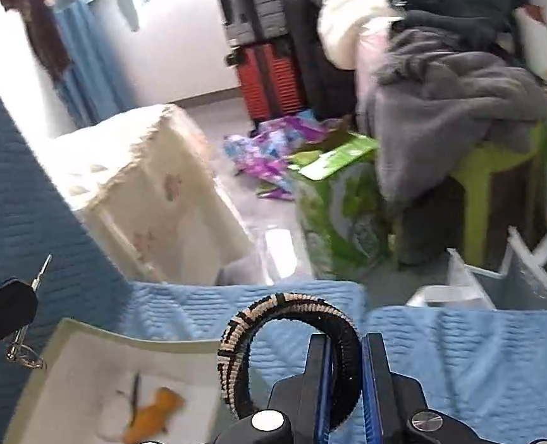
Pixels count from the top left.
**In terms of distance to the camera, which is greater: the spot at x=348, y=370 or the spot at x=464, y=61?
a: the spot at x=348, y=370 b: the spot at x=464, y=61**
b

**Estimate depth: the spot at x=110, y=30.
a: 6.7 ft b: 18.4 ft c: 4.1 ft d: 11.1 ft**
a

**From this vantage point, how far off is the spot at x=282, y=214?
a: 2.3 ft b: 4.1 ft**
b

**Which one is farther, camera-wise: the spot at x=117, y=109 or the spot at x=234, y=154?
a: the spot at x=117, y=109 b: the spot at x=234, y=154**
a

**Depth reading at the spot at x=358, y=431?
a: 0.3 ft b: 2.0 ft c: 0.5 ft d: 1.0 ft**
d

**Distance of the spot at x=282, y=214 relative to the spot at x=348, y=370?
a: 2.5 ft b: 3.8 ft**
b

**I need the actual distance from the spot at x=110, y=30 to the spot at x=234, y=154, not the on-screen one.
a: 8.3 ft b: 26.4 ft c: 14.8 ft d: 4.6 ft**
d

